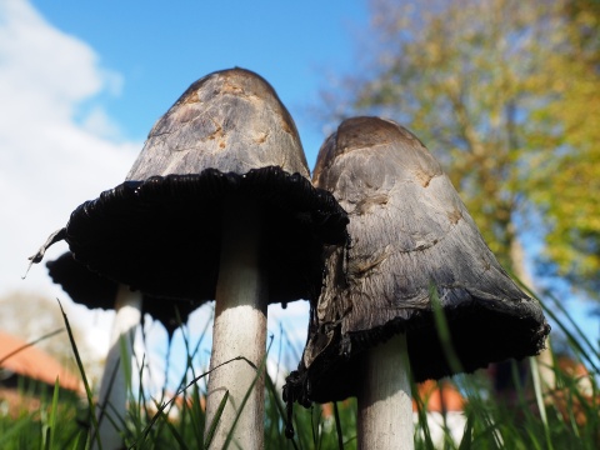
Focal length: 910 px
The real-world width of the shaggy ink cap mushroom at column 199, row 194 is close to 5.8 cm.
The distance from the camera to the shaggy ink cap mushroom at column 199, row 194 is 16.9 cm.
